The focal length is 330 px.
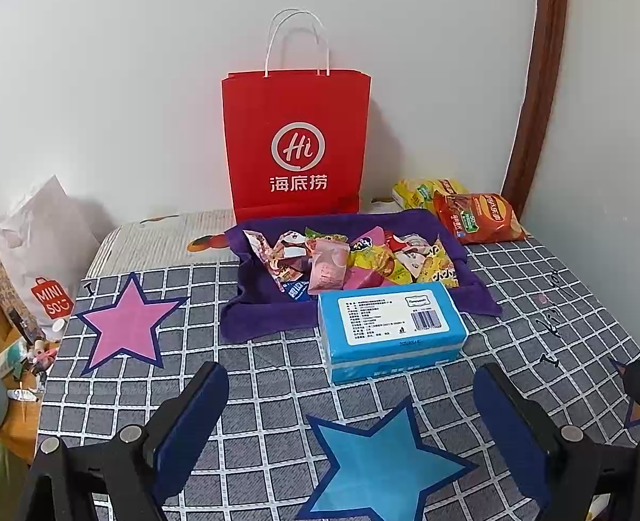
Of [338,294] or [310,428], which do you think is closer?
[310,428]

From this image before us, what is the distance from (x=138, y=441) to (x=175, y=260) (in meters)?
0.491

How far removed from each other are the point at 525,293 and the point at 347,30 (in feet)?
1.851

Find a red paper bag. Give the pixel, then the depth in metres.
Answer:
(296, 142), 0.490 metres

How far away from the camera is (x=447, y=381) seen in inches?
13.28

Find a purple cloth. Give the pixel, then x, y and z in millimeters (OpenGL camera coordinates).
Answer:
(272, 316), at (-58, -67, -387)

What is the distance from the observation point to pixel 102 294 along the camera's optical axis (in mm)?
433

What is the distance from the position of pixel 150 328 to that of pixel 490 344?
0.459 m

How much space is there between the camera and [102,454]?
0.058 meters

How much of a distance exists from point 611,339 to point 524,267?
21.5cm

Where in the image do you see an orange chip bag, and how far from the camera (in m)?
(478,218), 0.554 m

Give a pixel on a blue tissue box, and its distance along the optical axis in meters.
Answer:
(391, 329), 0.331 meters

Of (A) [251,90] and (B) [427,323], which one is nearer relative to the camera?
(B) [427,323]

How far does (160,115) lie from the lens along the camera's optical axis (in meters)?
0.514

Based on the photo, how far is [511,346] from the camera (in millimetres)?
373

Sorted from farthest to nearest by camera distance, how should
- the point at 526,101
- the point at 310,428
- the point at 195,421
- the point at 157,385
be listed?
the point at 526,101
the point at 157,385
the point at 310,428
the point at 195,421

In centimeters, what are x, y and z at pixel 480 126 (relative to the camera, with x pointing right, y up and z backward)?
(37.7, 32.8, -66.4)

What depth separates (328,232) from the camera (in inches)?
21.83

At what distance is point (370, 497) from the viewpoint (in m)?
0.232

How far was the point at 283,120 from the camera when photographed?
1.523 feet

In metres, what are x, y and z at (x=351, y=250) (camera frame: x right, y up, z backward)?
(0.044, 0.014, -0.454)

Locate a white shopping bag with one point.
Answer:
(48, 247)
